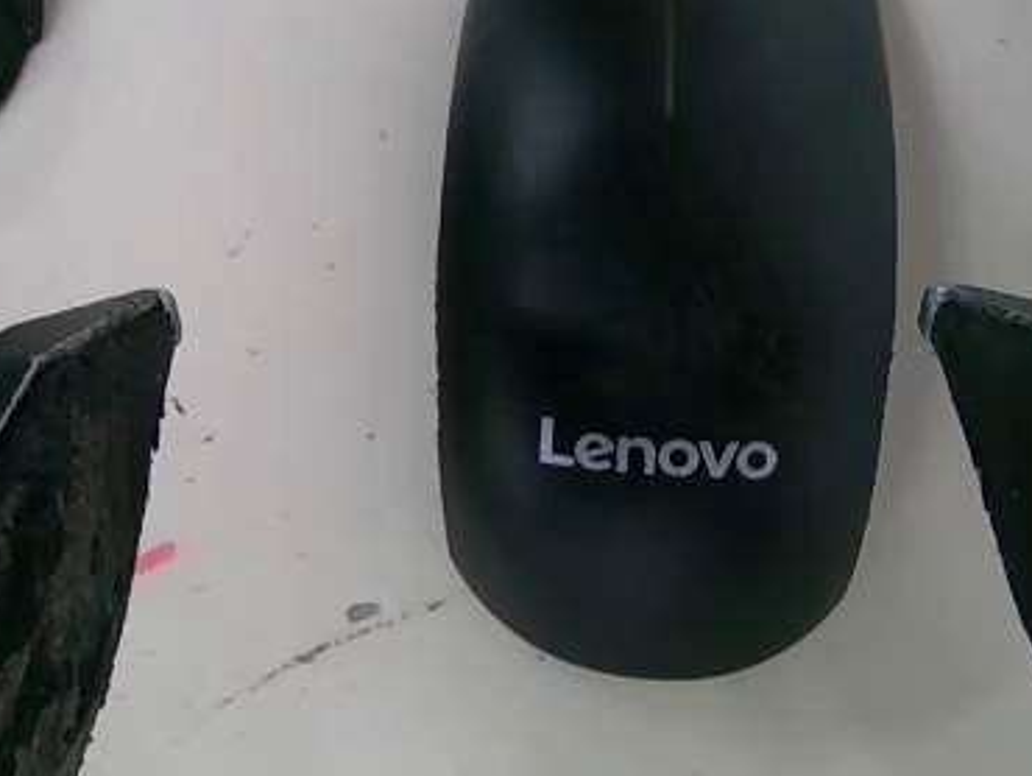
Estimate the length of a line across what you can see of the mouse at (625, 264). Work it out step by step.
True span ≈ 5.5 cm
Opposite edges: (440, 258), (894, 275)
Span in the image = √((894 − 440)² + (275 − 258)²) = 454 px
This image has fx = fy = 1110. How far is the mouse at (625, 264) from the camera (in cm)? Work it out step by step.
Depth = focal length × true span / span in the image = 1110 × 5.5 / 454 = 13.4 cm
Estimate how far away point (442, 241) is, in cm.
14.7
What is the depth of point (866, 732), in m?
0.130
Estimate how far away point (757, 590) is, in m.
0.124
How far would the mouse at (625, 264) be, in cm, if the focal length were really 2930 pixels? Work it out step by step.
Depth = focal length × true span / span in the image = 2930 × 5.5 / 454 = 35.5 cm
